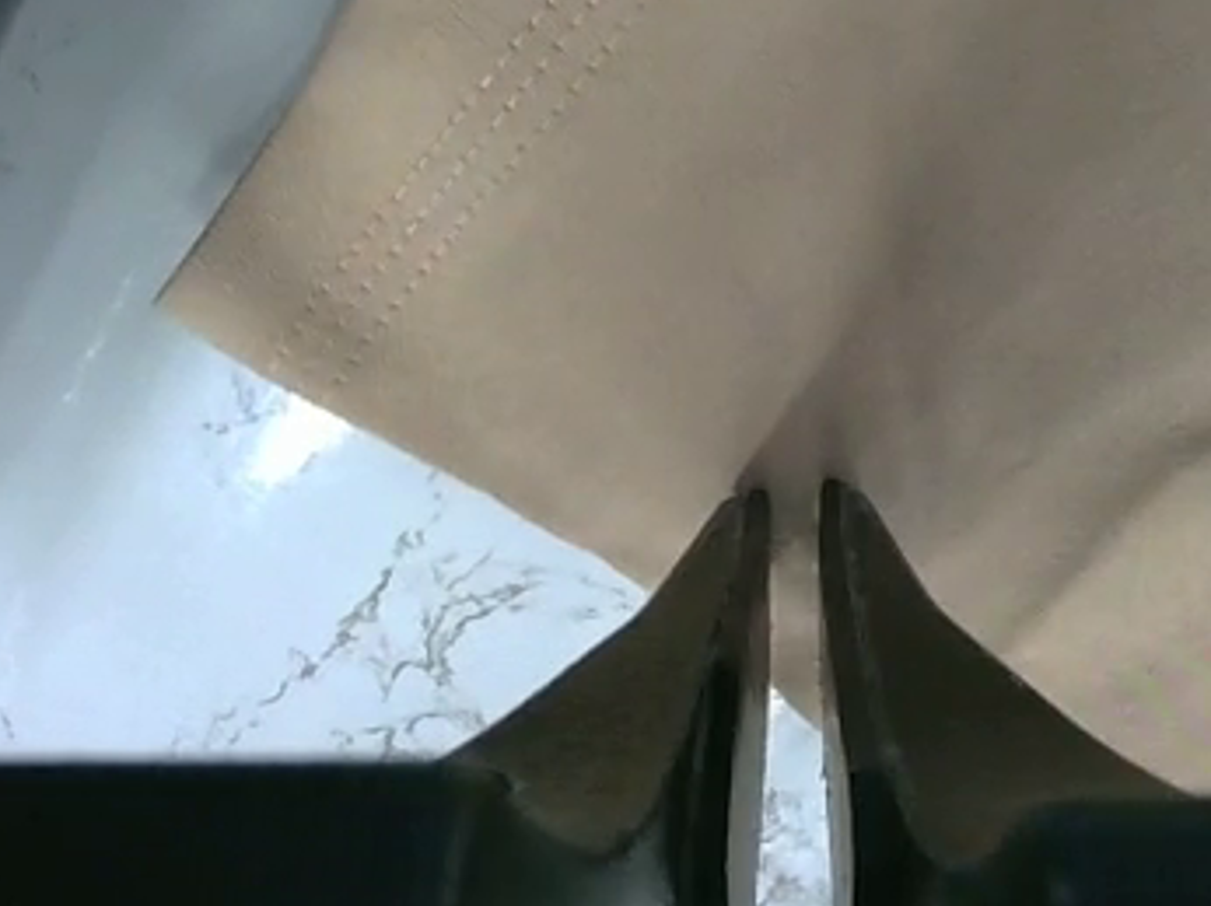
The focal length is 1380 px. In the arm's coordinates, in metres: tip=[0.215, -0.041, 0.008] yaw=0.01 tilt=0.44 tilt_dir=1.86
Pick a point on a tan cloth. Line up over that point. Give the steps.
Tan cloth: pixel (1184, 54)
Going straight down, the gripper lands at: (793, 514)
Gap right in the image ~ 0.037 m
Gap up in the image ~ 0.054 m
Image right, in the arm's axes = (cos(yaw), sin(yaw)) = (cos(0.01), sin(0.01)) = (1.000, 0.010)
Image up, in the arm's axes = (-sin(yaw), cos(yaw)) = (-0.010, 1.000)
Move = gap right * image right + gap up * image up = 0.037 * (1.000, 0.010) + 0.054 * (-0.010, 1.000) = (0.036, 0.054) m
New position = tip + move = (0.215, -0.041) + (0.036, 0.054) = (0.251, 0.013) m
Length of the move = sqrt(0.036**2 + 0.054**2) = 0.065 m
Lined up to begin with (within 0.02 m)? 0.065 >= 0.02, so no
